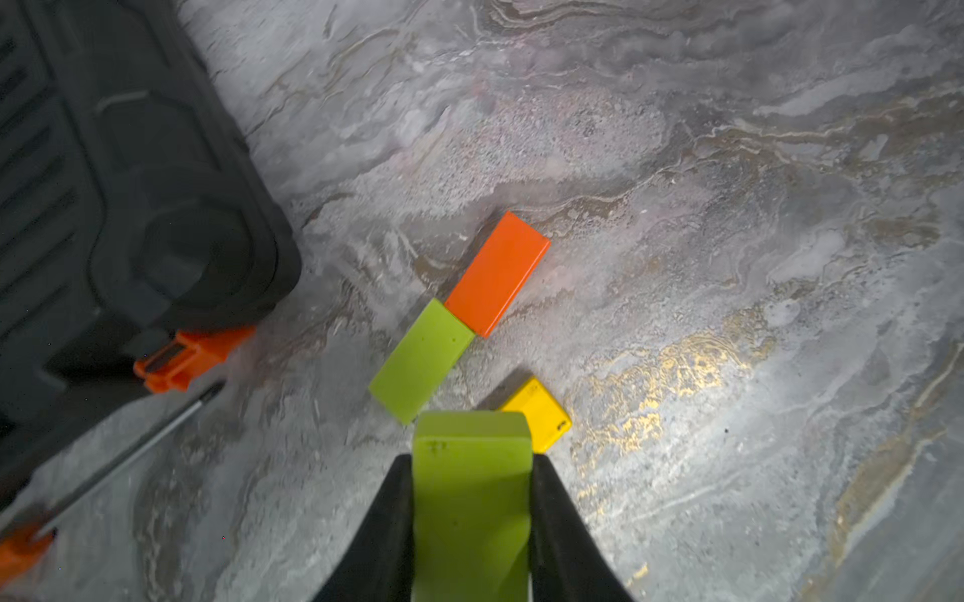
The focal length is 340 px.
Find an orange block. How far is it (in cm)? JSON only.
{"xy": [497, 274], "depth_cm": 17.9}
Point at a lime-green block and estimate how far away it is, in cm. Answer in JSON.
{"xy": [472, 500], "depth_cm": 8.0}
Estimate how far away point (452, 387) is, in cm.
19.2
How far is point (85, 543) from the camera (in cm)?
22.1
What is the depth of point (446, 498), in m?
0.080
